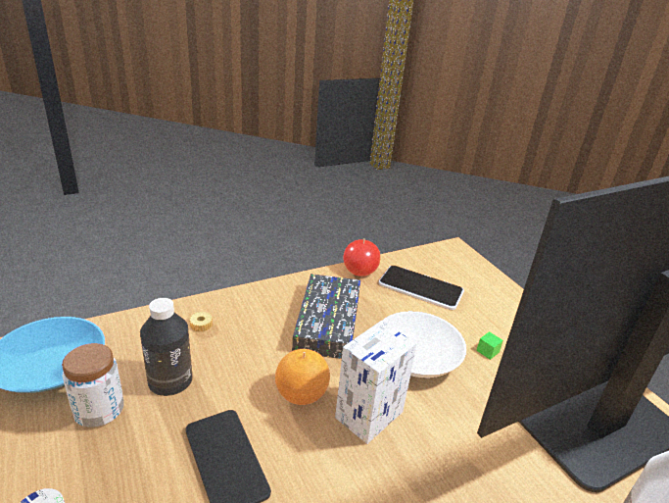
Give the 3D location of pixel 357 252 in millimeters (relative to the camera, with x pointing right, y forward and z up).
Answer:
(44, 1001, -2)

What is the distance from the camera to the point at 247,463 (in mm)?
665

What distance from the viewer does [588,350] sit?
62.2 cm

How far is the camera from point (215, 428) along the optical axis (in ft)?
2.314

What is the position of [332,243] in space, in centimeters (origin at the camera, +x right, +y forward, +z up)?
(-0.8, 244.9, 3.6)

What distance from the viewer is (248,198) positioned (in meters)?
2.765

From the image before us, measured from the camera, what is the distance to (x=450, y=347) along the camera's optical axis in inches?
33.84

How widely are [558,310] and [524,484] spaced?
0.902ft

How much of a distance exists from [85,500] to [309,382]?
11.44 inches

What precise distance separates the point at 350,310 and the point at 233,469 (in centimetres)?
32.5

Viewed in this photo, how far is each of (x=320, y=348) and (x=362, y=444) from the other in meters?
0.175

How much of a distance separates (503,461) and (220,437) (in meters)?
0.378

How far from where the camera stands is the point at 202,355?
828 millimetres

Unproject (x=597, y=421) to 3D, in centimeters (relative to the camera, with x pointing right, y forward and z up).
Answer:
(37.0, 72.8, -23.9)

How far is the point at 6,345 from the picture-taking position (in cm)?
78.8

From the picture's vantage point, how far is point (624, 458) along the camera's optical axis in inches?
27.72

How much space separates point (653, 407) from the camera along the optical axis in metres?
0.785
